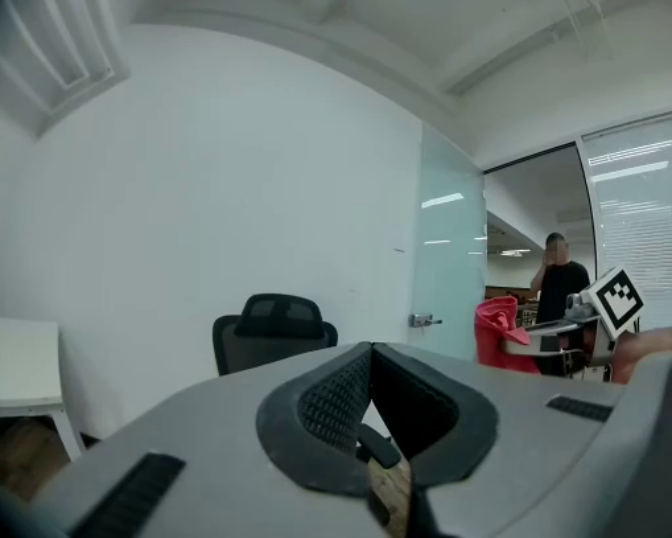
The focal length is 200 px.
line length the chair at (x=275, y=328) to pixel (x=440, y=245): 1.16 metres
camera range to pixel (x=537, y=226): 2.60 metres
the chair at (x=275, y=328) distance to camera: 0.81 metres
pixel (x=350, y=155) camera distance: 1.05 metres
